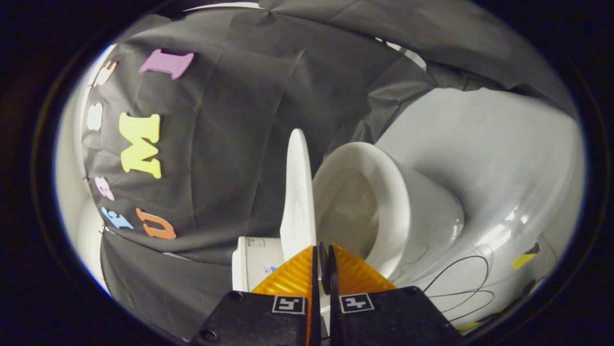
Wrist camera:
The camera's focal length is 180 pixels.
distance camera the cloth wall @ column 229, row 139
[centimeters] The camera is 86.7 centimetres from the cloth wall @ column 229, row 139.
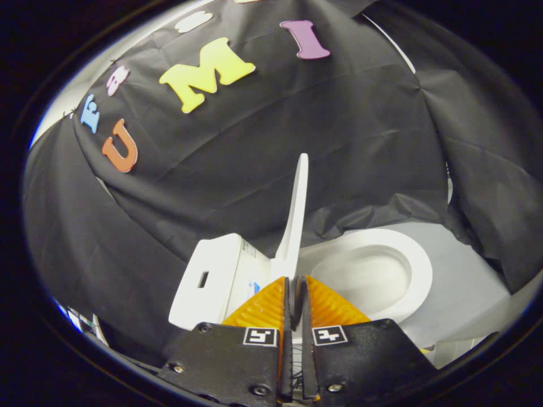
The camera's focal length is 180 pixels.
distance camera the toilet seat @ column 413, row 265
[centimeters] The camera is 35.0 centimetres from the toilet seat @ column 413, row 265.
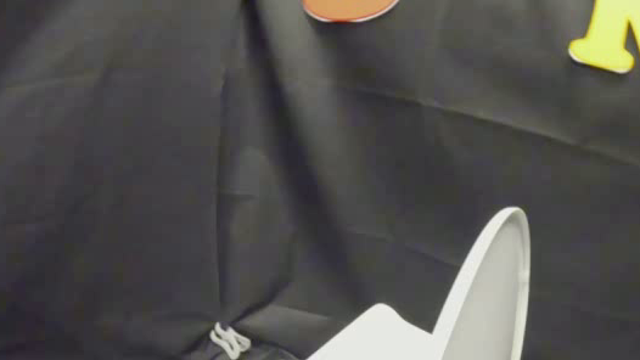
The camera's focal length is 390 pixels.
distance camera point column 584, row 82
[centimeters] The camera is 69.4 centimetres from point column 584, row 82.
